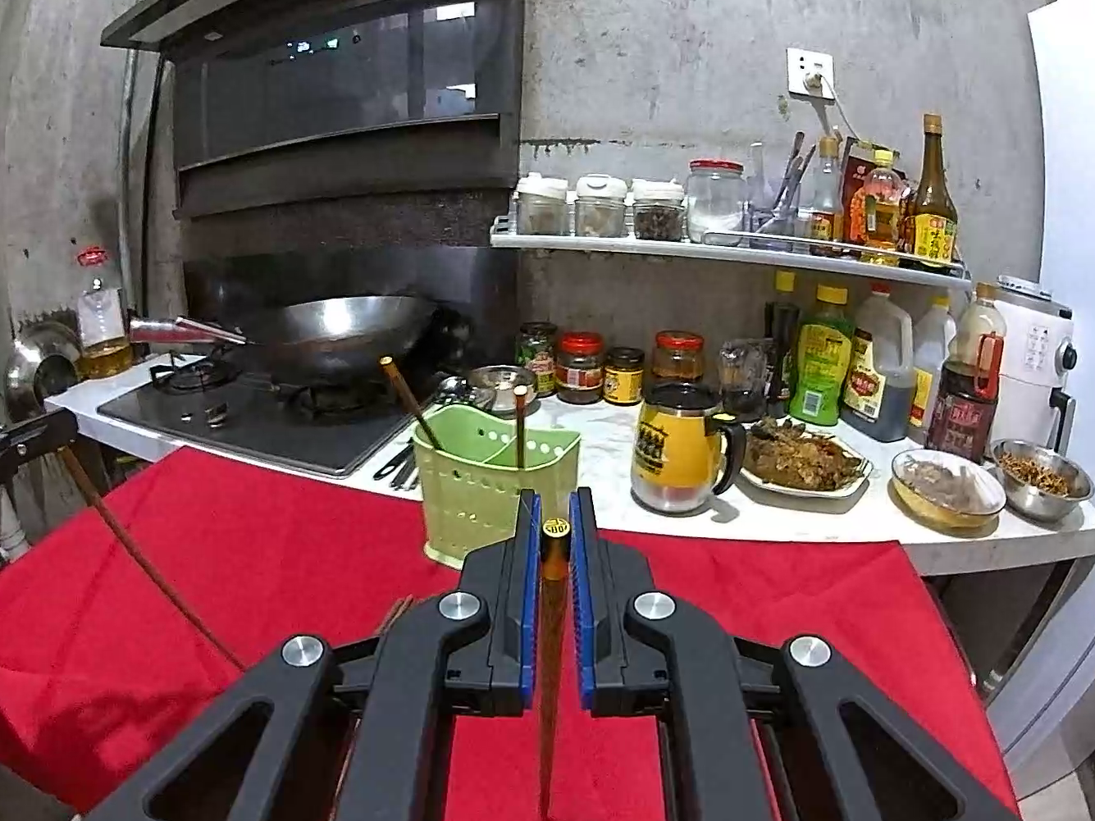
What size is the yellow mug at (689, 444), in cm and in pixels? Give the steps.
Actual size ≈ 14.6 cm
Endpoints: (678, 512), (699, 385)
Size in pixels = √((699 - 678)² + (512 - 385)²) = 129 px
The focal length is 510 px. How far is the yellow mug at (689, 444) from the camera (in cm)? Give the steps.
Depth = focal length × actual size / size in pixels = 510 × 14.6 / 129 = 57.7 cm
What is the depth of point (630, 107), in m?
0.78
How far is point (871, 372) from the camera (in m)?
0.73
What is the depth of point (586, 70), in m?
0.77
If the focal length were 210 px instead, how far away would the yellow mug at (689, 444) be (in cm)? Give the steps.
Depth = focal length × actual size / size in pixels = 210 × 14.6 / 129 = 23.8 cm
